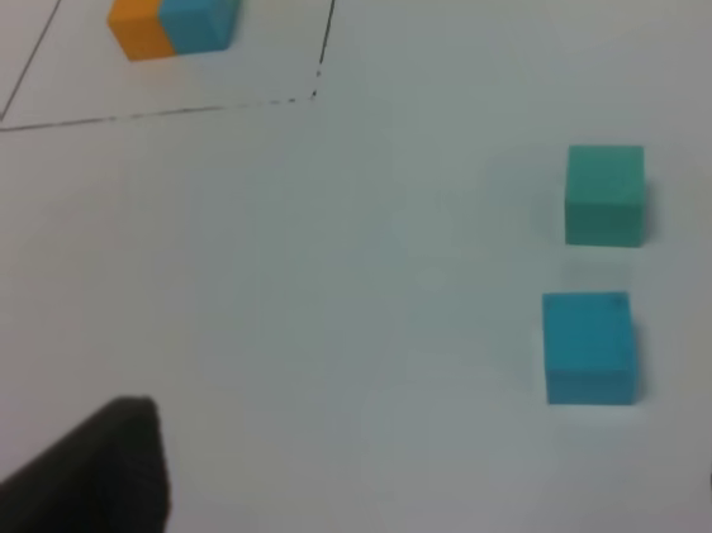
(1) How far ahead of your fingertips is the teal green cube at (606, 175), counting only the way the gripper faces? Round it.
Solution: Along the tool axis, the teal green cube at (606, 175) sits beyond the tool tip by 28 cm.
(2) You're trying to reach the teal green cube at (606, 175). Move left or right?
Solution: The lateral correction needed for the teal green cube at (606, 175) is to the right.
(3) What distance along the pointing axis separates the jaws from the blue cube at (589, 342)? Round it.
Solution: Along the tool axis, the blue cube at (589, 342) sits beyond the tool tip by 20 cm.
